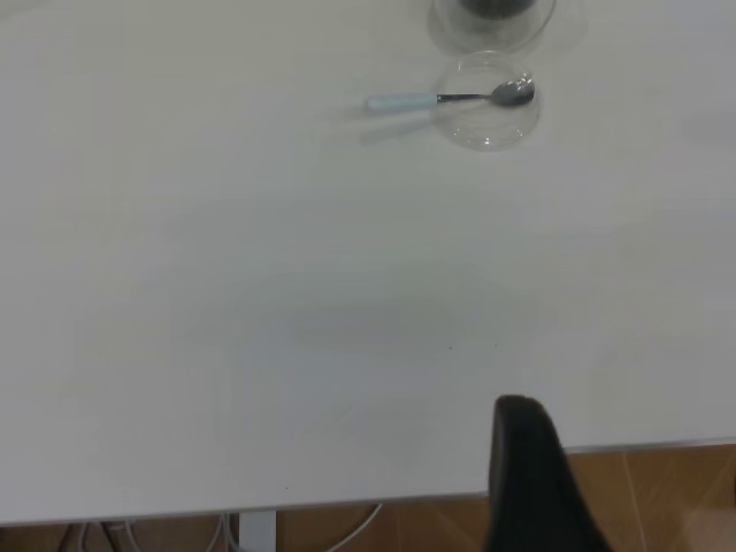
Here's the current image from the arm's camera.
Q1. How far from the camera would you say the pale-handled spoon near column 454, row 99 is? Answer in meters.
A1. About 0.573 m

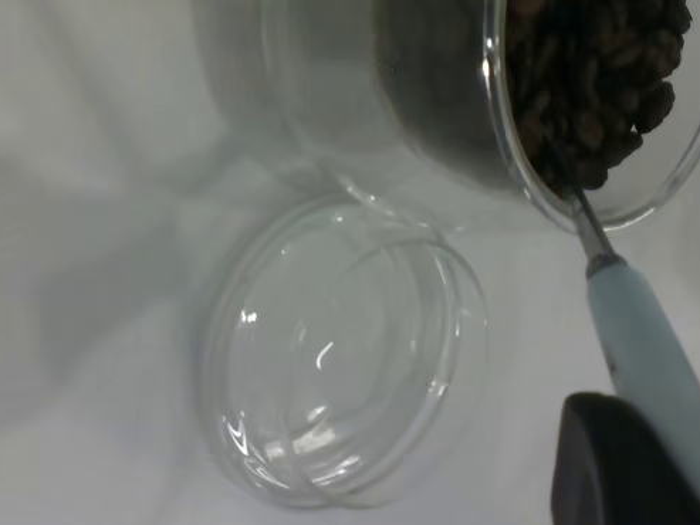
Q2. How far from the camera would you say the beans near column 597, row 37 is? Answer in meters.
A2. About 0.183 m

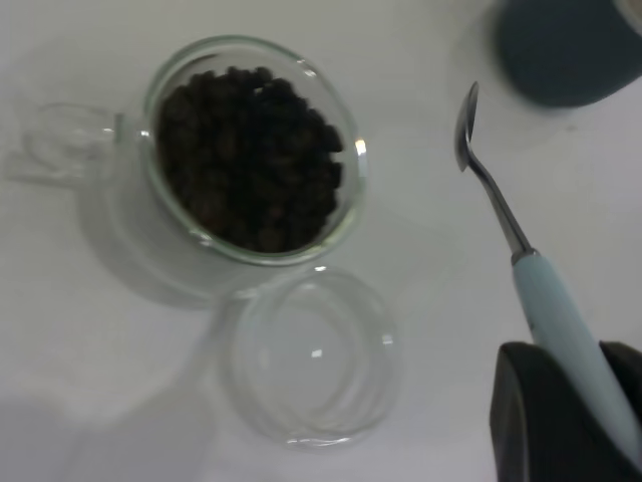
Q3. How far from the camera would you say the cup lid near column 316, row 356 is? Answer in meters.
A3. About 0.304 m

